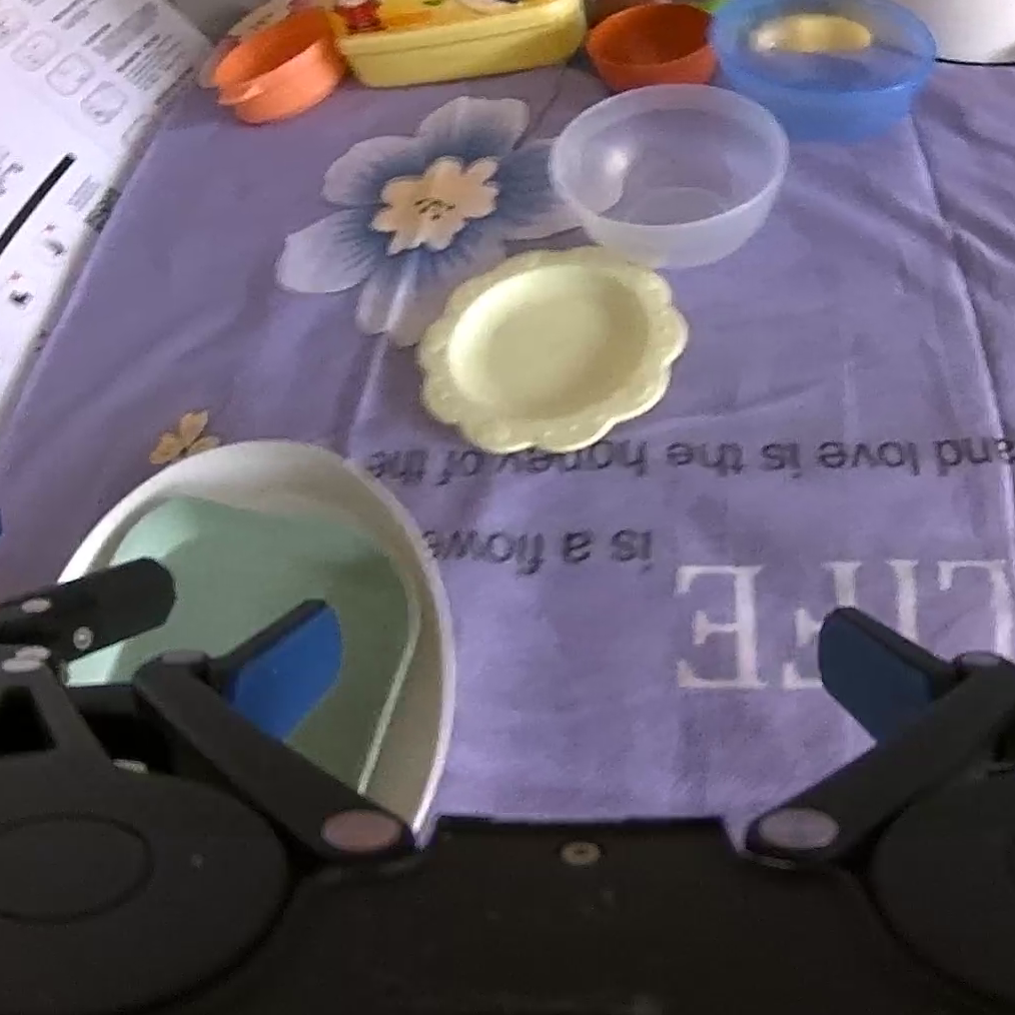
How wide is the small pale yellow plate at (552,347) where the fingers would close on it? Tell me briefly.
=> I'd put it at 101 mm.
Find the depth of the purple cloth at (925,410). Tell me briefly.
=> Approximately 237 mm.
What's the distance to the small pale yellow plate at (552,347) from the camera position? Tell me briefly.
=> I'd estimate 283 mm.
